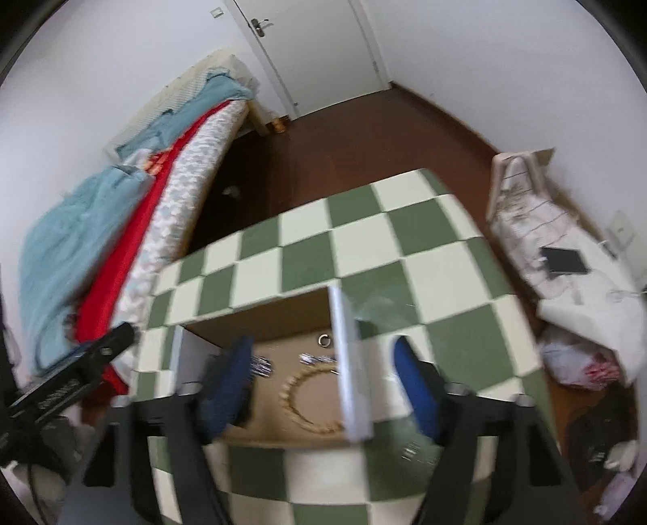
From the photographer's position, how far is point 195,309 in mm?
351

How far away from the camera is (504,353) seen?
17.4 cm

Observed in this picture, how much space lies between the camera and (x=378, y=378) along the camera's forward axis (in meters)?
0.211

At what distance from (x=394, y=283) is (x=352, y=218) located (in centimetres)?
11.9

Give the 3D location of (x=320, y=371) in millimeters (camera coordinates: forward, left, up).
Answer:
(233, 1, -95)

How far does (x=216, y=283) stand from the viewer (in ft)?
1.190

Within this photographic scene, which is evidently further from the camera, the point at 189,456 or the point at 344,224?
the point at 344,224

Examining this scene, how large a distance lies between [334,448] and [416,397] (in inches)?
6.06

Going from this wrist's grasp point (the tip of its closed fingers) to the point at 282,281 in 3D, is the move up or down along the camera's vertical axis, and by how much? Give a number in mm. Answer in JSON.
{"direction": "up", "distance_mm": 28}

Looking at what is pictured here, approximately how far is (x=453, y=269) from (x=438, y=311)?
0.165 ft

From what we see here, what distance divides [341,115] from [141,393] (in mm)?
1985

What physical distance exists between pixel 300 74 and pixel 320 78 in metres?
0.169

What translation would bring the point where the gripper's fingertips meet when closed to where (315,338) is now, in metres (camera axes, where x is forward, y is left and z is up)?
(0.126, 0.008, -0.030)

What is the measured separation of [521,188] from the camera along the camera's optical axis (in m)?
0.470

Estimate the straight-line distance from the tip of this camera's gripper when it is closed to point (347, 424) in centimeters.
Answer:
5.9

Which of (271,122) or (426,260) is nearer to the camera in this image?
(426,260)

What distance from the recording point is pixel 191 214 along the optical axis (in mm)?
681

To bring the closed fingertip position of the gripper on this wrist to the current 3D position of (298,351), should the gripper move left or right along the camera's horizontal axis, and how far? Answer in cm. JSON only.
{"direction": "left", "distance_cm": 2.6}

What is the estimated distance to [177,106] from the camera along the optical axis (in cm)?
147.1

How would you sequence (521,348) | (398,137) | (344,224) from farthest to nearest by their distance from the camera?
1. (398,137)
2. (344,224)
3. (521,348)

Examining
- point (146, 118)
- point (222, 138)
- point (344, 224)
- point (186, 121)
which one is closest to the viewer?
point (344, 224)

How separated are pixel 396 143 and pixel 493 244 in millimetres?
797

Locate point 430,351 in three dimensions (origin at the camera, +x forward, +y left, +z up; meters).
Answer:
(0.206, -0.100, -0.071)

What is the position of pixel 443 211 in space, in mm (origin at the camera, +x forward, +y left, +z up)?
(283, -155, 80)

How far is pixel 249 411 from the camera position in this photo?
9.14 inches

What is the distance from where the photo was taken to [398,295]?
248mm

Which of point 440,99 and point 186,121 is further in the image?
point 186,121
